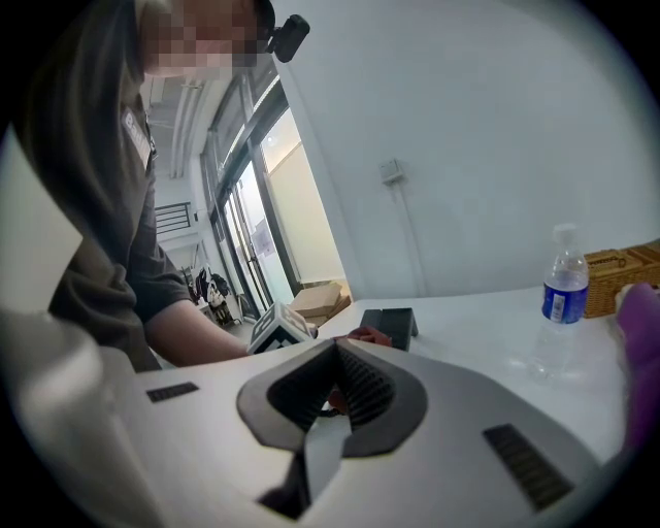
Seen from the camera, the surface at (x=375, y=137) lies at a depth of 52.6 centimeters.
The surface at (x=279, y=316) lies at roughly 17.8 centimeters from the camera.
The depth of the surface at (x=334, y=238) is 77.4 centimeters.
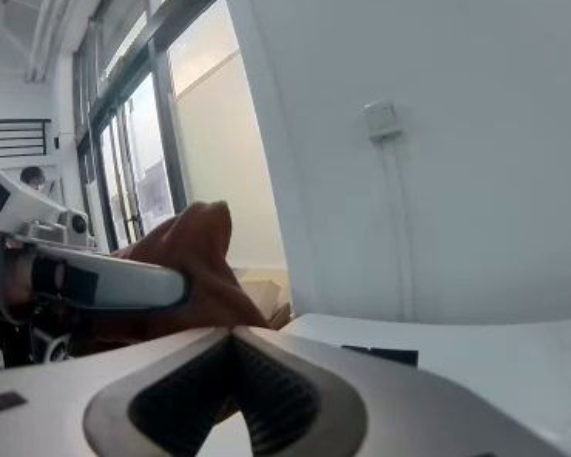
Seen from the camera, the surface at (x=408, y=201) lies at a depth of 58.9 centimeters.
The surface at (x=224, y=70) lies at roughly 107.8 centimeters from the camera.
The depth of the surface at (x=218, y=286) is 13.7 centimeters.
